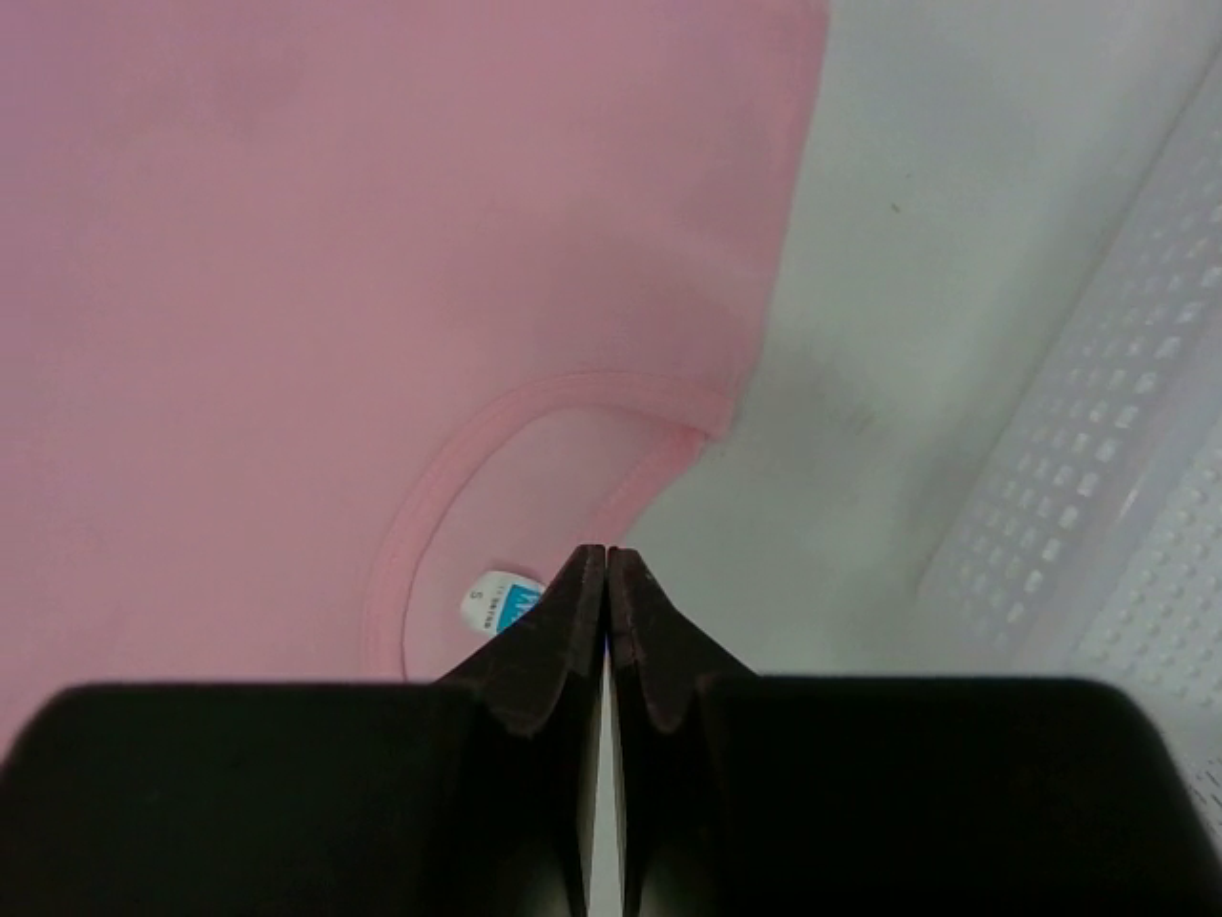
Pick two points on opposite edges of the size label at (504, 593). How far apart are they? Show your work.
Real span ≈ 2.7 cm
Opposite edges: (469, 622), (525, 577)
Apparent span = √((525 - 469)² + (622 - 577)²) = 72 px
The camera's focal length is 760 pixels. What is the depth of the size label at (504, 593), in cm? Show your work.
Depth = focal length · real span / apparent span = 760 · 2.7 / 72 = 28.5 cm
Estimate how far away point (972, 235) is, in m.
0.265
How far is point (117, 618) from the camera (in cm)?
25.3
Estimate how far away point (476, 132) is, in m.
0.232
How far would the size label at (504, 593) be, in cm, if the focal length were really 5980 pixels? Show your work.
Depth = focal length · real span / apparent span = 5980 · 2.7 / 72 = 224.3 cm
